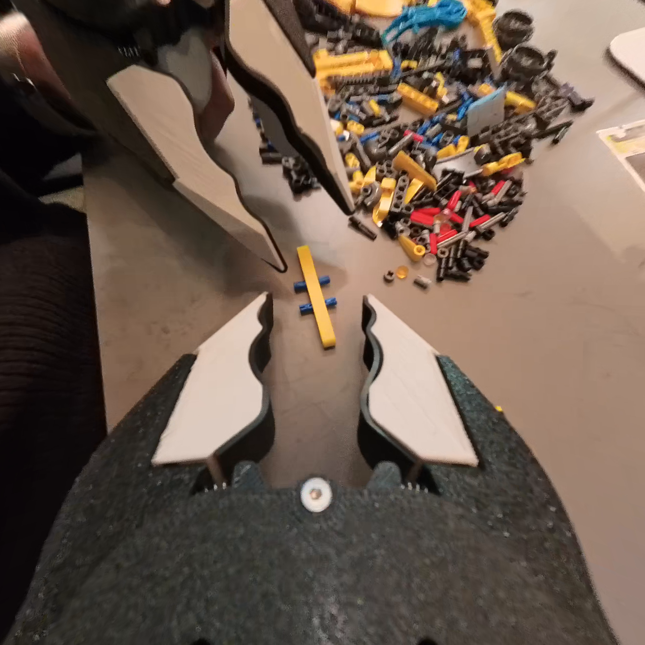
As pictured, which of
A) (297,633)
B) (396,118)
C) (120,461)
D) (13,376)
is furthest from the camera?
(396,118)

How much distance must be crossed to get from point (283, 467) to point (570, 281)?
0.219 meters

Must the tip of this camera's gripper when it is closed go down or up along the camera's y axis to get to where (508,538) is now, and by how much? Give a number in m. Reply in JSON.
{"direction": "down", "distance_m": 0.054}

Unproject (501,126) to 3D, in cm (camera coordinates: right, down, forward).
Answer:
(14.7, -16.1, 22.1)

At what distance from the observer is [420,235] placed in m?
0.190

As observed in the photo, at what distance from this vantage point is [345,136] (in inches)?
8.52

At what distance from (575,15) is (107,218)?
49.6 centimetres

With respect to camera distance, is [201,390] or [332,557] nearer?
[332,557]

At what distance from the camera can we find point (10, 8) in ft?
2.033

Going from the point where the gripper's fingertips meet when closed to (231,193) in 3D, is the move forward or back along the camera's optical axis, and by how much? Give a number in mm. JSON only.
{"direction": "back", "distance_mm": 22}

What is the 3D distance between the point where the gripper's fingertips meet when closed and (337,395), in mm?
58

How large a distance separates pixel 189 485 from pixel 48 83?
0.247 m

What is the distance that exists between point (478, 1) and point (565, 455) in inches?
16.55

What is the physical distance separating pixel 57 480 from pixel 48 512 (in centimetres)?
1.4

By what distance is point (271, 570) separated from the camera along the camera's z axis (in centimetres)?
4.3

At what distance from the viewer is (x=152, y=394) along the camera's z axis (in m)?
0.078

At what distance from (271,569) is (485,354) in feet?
0.543

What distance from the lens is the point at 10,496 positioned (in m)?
0.120

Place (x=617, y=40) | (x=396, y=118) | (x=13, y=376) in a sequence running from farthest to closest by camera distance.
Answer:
1. (x=617, y=40)
2. (x=396, y=118)
3. (x=13, y=376)

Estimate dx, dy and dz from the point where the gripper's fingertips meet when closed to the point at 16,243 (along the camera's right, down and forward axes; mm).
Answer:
(-180, -32, 7)

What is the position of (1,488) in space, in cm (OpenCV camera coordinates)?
(-13.9, 7.2, 11.7)

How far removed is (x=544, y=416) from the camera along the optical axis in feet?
0.507

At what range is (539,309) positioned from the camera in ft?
0.578

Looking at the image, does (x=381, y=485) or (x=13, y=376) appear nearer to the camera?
(x=381, y=485)

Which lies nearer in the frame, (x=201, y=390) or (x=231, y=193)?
(x=201, y=390)

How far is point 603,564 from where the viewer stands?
0.131 meters

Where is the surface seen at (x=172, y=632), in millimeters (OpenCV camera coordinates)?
(-21, 43, 37)
